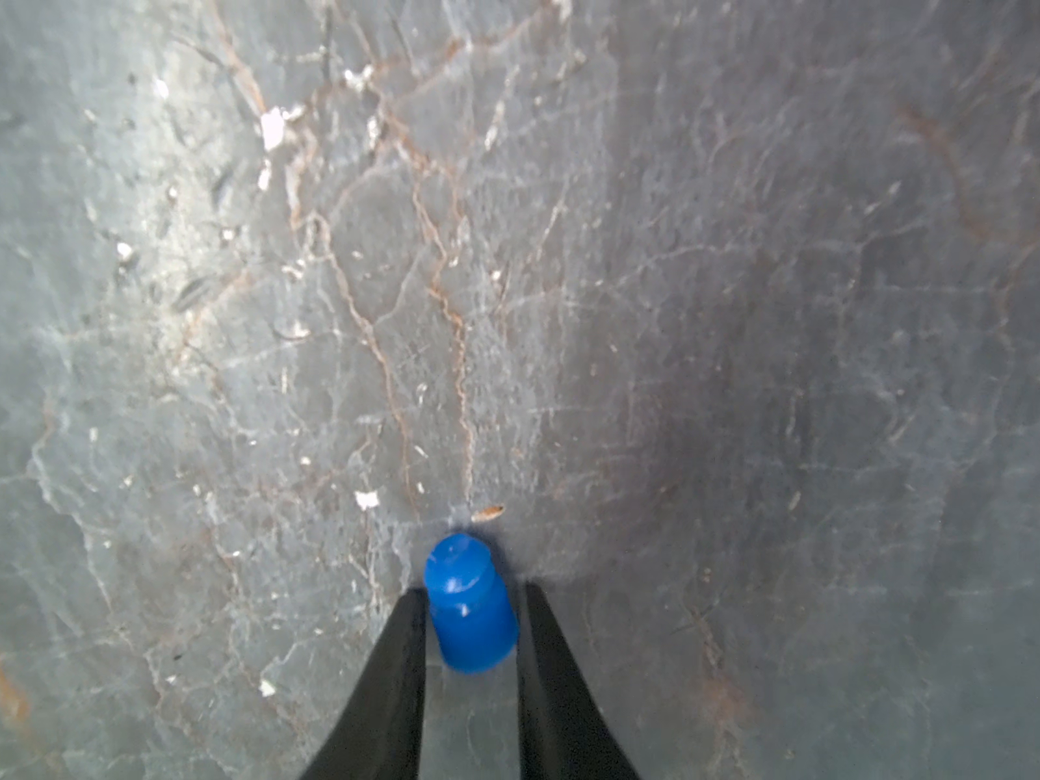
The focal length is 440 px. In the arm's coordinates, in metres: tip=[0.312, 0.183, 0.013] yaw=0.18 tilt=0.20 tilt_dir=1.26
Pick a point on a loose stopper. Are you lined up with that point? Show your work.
Loose stopper: pixel (470, 618)
Where the gripper would land: (466, 627)
Error right in the image ≈ -0.001 m
Error up in the image ≈ 0.007 m
Image right, in the arm's axes = (cos(yaw), sin(yaw)) = (cos(0.18), sin(0.18)) = (0.984, 0.179)
Image up, in the arm's axes = (-sin(yaw), cos(yaw)) = (-0.179, 0.984)
Move = error right × image right + error up × image up = -0.001 × (0.984, 0.179) + 0.007 × (-0.179, 0.984) = (-0.002, 0.007) m
Target = tip + move = (0.312, 0.183) + (-0.002, 0.007) = (0.310, 0.190) m
Length of the move = √((-0.002)² + 0.007²) = 0.007 m
Lined up (within 0.02 m)? 0.007 < 0.02, so yes
